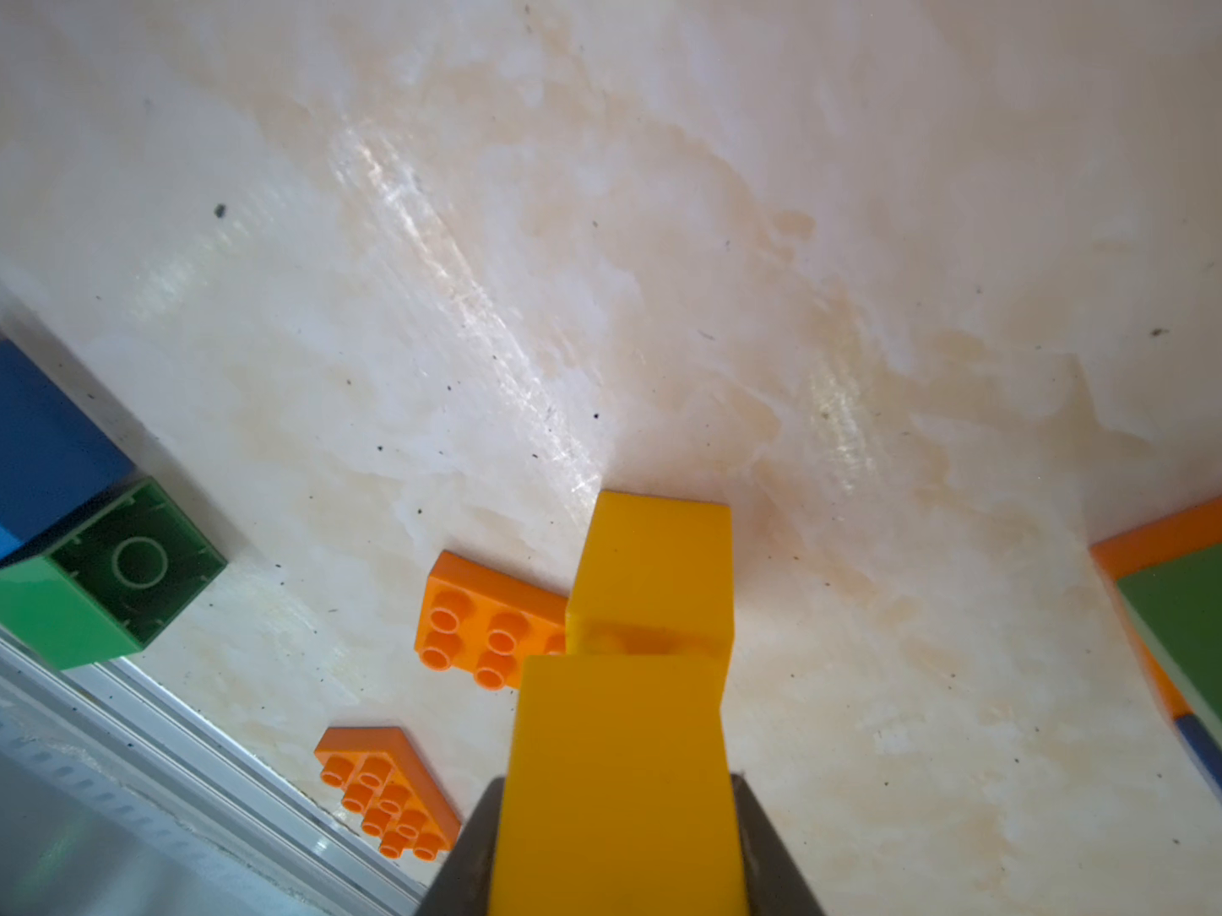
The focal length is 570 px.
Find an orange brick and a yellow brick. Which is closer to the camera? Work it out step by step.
Orange brick: pixel (372, 761), depth ~ 20.6 cm
Yellow brick: pixel (653, 588), depth ~ 11.2 cm
Depths: 11.2 < 20.6
Closer: yellow brick
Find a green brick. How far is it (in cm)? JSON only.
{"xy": [84, 599], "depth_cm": 13.9}
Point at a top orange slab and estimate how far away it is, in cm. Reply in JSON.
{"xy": [490, 620], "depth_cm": 15.5}
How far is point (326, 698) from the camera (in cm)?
20.5
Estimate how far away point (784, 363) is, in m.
0.116
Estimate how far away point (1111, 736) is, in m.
0.159
